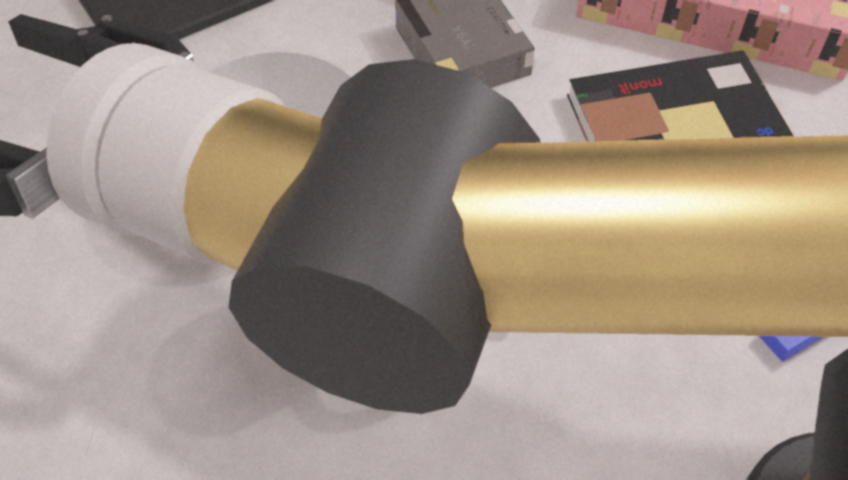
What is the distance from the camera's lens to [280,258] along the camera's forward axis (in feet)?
0.975

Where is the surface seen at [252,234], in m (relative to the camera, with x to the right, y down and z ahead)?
(-0.059, -0.002, 0.338)

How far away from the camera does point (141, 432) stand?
1.900ft

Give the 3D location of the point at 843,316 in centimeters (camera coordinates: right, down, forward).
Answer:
(12.7, 2.3, 29.7)

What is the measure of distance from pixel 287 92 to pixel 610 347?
0.292m

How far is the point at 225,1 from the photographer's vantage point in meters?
0.780

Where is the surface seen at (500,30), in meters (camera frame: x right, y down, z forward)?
(0.057, -0.157, 0.735)

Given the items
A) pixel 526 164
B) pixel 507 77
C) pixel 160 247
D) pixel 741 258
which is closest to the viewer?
pixel 741 258

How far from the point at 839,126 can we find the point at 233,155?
532mm

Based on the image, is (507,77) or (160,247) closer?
(160,247)

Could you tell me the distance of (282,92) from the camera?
0.707 metres

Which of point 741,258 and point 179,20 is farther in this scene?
point 179,20

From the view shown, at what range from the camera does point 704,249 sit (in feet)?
0.966

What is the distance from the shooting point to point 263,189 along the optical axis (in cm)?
33.4

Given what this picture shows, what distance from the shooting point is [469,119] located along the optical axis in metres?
0.328

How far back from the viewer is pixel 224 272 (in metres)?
0.645

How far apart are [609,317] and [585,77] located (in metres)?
0.442

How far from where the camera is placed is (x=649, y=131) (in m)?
0.695

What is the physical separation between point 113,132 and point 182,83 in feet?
0.102

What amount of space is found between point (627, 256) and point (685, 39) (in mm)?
515

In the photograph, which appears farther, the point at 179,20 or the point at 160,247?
the point at 179,20

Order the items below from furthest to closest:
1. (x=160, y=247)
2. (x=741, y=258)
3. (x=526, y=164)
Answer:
(x=160, y=247) → (x=526, y=164) → (x=741, y=258)
